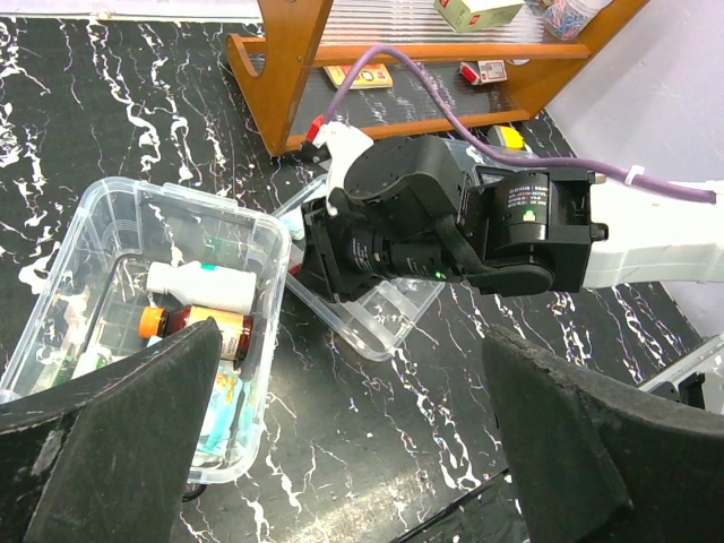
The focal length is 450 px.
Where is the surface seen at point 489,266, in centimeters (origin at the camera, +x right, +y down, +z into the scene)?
(9.2, -0.6, 30.2)

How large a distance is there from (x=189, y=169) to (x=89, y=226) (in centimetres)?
20.2

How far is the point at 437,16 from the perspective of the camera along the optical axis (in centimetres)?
55.1

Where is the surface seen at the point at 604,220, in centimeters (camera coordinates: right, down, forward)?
(15.8, -3.4, 27.6)

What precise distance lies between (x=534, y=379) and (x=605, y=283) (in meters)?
0.23

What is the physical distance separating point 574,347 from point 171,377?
613 millimetres

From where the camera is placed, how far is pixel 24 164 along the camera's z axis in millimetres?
455

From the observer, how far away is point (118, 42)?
0.56m

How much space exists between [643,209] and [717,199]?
0.04m

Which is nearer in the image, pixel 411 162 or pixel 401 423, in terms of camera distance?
pixel 411 162

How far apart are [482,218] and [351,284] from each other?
13.7cm

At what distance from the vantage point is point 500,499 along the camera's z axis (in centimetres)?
48.2

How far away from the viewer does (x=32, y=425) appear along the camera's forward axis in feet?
0.21

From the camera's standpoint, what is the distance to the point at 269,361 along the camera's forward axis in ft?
1.11

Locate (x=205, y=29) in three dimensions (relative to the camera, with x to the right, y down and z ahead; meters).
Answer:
(-0.210, -0.347, 0.623)

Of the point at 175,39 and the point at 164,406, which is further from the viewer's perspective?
the point at 175,39

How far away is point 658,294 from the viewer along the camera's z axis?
0.72 m

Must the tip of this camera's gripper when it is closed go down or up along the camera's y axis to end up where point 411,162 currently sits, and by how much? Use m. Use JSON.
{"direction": "up", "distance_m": 0.090}

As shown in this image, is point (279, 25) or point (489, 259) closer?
point (489, 259)

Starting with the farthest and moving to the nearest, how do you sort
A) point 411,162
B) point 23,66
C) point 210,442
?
1. point 23,66
2. point 210,442
3. point 411,162

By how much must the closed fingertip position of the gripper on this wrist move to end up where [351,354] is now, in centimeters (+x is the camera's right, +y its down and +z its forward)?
(-0.1, 6.9, 34.2)

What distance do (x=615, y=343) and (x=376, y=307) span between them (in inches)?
14.92

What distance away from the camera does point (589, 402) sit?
0.08 meters

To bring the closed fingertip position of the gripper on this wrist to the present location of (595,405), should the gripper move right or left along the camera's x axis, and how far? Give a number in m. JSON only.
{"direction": "right", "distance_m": 0.045}

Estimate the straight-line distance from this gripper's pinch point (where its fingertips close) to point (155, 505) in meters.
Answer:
0.07

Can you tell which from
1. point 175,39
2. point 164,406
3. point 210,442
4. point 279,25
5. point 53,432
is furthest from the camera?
point 175,39

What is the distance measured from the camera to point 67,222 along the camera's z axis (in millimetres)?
445
